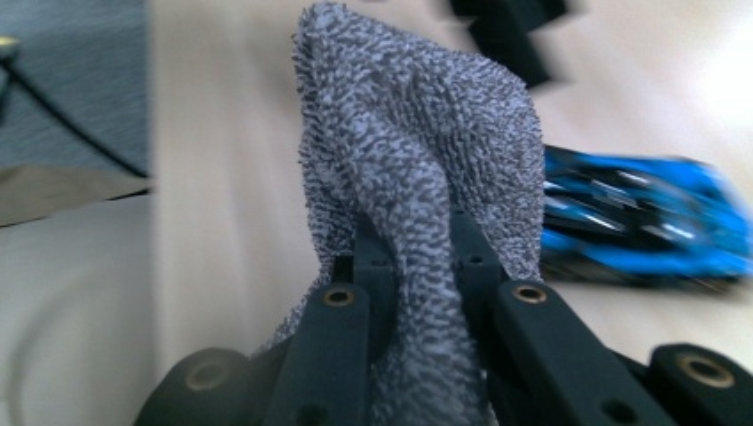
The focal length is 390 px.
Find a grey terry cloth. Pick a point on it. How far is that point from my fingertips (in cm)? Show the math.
Where the fingertips would meet: pixel (406, 235), depth: about 11.2 cm
Grey terry cloth: pixel (418, 134), depth: about 9.7 cm
Forward = object depth - fingertip depth = 9.7 - 11.2 = -1.5 cm
Right of the fingertips: about 0.2 cm
Down from the fingertips: about -2.6 cm
Distance = sqrt(forward^2 + right^2 + down^2) = sqrt((-1.5)^2 + 0.2^2 + (-2.6)^2) = 3.0 cm
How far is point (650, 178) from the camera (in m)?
0.18
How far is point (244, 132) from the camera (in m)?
0.22
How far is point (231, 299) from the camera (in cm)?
17.2
